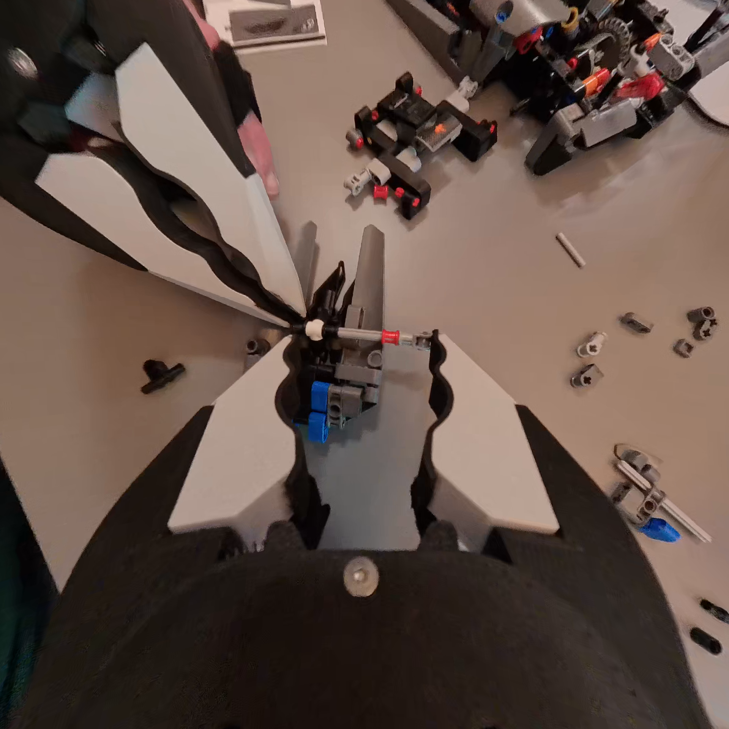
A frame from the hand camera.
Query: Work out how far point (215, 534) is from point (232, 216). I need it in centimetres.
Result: 11.1 centimetres
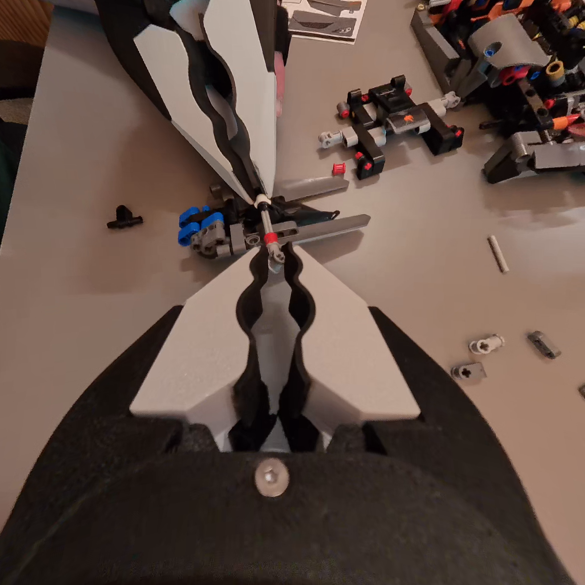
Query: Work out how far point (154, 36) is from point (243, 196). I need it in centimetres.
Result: 9.0 centimetres
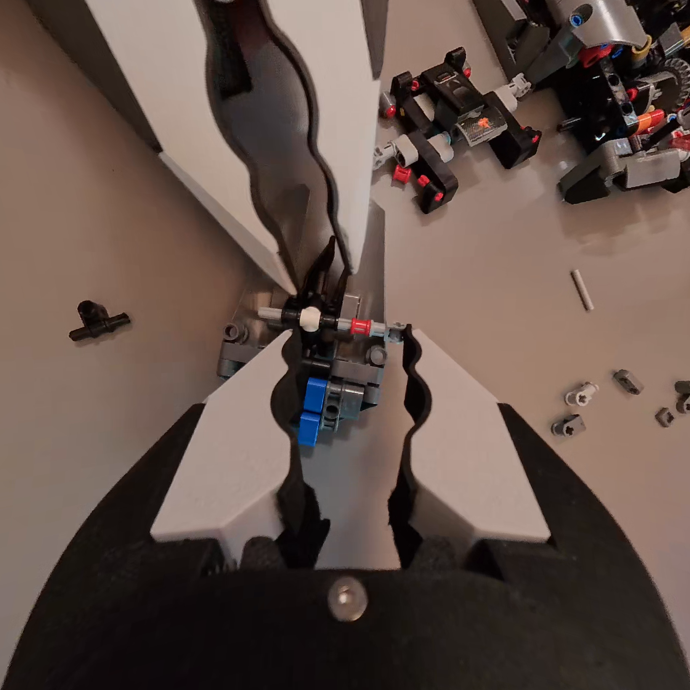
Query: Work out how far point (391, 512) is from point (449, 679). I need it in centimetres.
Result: 12.7 centimetres
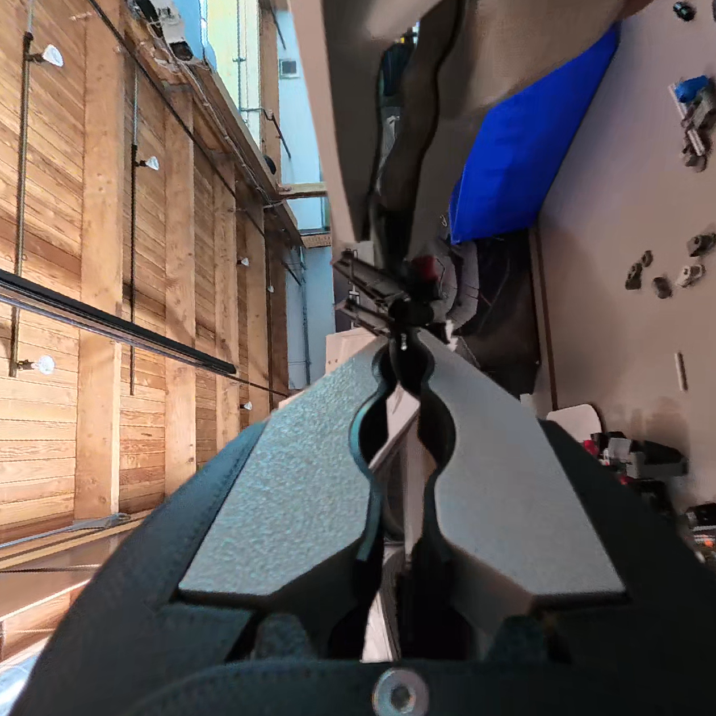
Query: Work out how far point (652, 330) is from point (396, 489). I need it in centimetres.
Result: 25.6 centimetres
